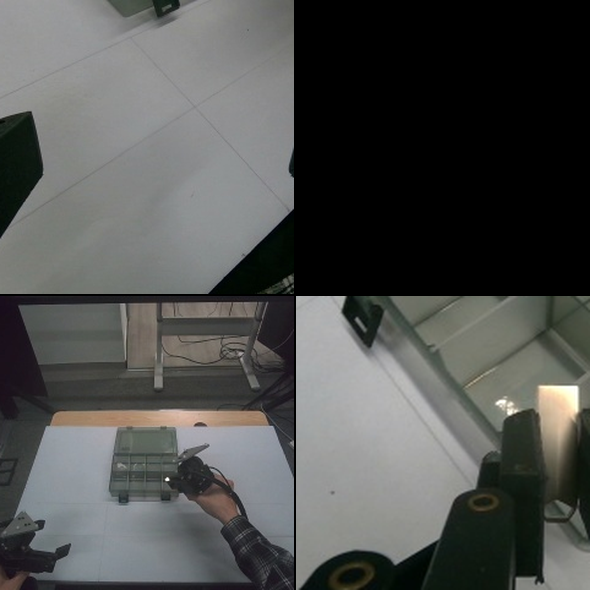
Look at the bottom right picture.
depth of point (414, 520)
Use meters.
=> 0.181 m
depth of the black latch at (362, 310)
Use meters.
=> 0.202 m
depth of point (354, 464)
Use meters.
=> 0.197 m
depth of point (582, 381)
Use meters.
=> 0.140 m
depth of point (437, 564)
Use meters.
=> 0.058 m
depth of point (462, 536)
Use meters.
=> 0.064 m
